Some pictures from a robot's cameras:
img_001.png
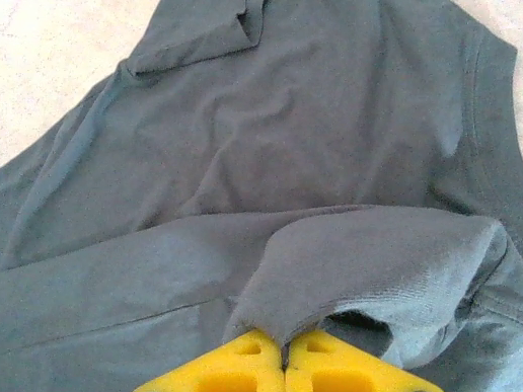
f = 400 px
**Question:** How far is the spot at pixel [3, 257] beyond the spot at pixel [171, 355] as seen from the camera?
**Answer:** Around 8.0 centimetres, I think.

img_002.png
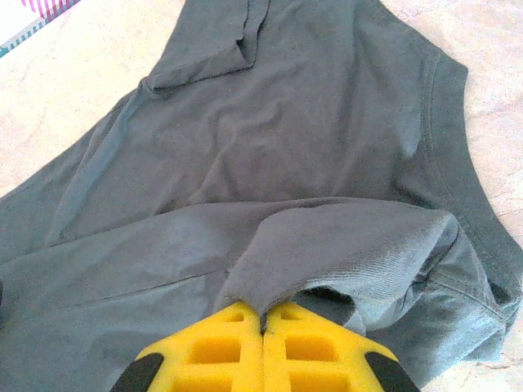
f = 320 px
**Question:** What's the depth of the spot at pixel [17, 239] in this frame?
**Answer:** Maybe 42.1 centimetres.

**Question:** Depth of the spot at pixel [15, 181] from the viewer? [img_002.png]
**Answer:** It's 43.5 centimetres away.

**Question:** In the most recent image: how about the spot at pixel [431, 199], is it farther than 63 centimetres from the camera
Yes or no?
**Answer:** no

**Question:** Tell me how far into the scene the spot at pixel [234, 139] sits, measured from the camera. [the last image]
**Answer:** It's roughly 32.7 centimetres from the lens.

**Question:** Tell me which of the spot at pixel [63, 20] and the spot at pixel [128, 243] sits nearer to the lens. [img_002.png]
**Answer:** The spot at pixel [128, 243] is nearer.

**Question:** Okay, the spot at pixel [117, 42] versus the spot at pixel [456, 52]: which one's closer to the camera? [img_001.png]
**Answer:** It's the spot at pixel [456, 52].

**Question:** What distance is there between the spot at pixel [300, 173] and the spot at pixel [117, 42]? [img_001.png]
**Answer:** I'd say 22.8 centimetres.

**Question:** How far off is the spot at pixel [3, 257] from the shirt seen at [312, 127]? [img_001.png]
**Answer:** 32.0 centimetres

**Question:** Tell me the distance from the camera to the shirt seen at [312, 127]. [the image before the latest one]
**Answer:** The shirt seen at [312, 127] sits about 30.7 centimetres away.

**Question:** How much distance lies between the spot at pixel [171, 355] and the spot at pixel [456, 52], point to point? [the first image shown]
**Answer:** ~31.0 centimetres

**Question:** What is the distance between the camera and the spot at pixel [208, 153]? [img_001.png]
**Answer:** About 33.8 centimetres.

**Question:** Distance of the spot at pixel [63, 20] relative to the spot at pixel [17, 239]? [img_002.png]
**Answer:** Estimated: 30.4 centimetres.

